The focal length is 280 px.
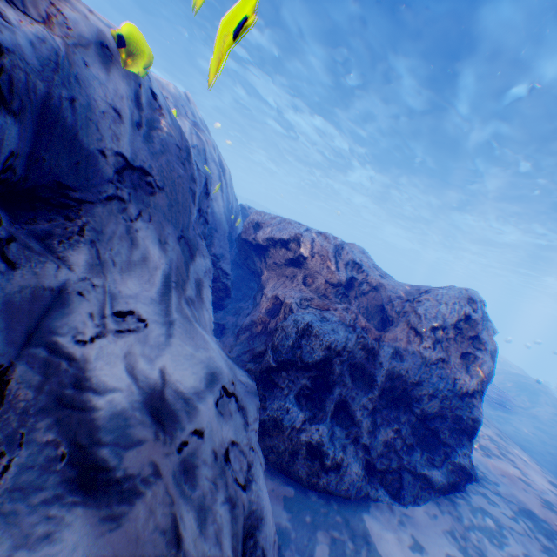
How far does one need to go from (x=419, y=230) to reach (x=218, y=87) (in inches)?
1238

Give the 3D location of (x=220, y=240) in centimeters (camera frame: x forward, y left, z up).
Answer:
(630, 131, 86)

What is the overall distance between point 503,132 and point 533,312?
241ft

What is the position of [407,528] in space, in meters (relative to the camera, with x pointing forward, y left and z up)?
(3.24, -1.51, -2.91)

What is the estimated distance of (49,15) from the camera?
2217 mm

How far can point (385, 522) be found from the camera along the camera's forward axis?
10.7 ft

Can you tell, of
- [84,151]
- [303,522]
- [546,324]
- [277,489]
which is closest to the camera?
[84,151]

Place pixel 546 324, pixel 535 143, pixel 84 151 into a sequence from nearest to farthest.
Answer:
1. pixel 84 151
2. pixel 535 143
3. pixel 546 324

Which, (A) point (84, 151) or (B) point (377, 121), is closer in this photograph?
(A) point (84, 151)

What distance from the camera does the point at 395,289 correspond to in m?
5.96

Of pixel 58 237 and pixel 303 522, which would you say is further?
pixel 303 522

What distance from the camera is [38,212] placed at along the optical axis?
84.1 inches

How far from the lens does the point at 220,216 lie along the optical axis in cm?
648

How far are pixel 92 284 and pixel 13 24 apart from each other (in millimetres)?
1725

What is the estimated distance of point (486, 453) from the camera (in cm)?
546

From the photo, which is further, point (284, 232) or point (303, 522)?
point (284, 232)

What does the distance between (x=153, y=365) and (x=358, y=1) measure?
15.1 m

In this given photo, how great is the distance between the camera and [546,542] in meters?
3.65

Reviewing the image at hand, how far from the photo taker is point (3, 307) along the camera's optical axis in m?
1.48

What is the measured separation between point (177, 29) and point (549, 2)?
64.3 ft

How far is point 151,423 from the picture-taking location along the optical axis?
1657 mm

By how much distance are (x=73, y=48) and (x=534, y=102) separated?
16.6 meters

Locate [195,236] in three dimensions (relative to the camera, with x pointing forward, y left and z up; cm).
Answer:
(373, 111, 57)
